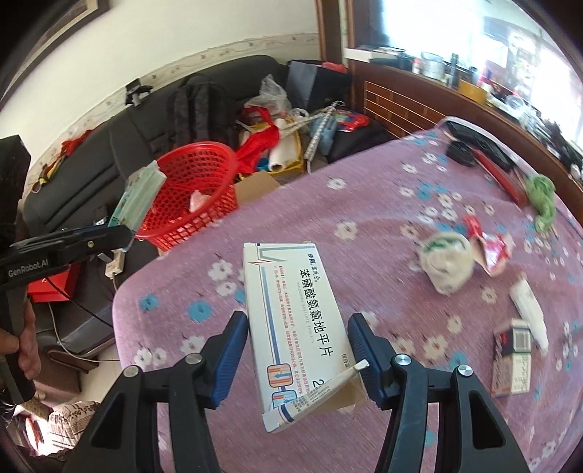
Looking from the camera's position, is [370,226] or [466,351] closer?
[466,351]

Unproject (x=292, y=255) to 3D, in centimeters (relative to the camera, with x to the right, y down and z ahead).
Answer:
(-0.2, -0.1, 14.5)

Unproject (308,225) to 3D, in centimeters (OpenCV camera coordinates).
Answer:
(1.5, -3.7, 26.1)

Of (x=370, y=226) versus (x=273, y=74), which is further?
(x=273, y=74)

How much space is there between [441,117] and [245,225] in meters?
0.82

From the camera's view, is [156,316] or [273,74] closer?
[156,316]

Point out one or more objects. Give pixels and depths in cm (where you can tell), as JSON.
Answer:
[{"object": "white medicine box", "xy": [295, 313], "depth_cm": 11.9}, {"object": "white tube", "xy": [528, 309]}, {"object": "balled white wad", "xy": [446, 264], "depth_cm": 16.9}, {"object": "red crumpled wrapper", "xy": [492, 251]}, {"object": "small box", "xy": [512, 360]}]

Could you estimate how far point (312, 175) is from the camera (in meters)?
0.31

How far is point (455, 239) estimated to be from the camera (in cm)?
18.0

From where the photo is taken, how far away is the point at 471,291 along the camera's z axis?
0.633 feet

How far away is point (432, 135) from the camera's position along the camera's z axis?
1.227 ft

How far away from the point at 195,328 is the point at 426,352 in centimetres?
22.5

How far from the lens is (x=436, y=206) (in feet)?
0.86

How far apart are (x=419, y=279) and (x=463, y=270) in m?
0.05

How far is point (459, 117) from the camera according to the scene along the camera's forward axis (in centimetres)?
49.9

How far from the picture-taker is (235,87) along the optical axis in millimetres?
862

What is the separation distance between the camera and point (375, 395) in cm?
6.9

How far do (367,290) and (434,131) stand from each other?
44.1 cm
